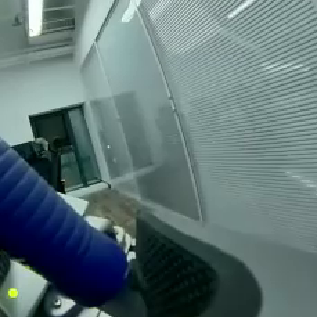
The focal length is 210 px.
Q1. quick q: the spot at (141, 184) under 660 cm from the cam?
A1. yes

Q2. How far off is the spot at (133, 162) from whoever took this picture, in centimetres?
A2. 291.2 cm

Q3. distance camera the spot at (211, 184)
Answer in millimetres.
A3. 1770 mm

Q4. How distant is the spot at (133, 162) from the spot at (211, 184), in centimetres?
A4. 137.0 cm

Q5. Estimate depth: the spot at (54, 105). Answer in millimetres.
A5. 3684 mm

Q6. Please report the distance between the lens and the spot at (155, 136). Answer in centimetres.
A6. 219.9 cm

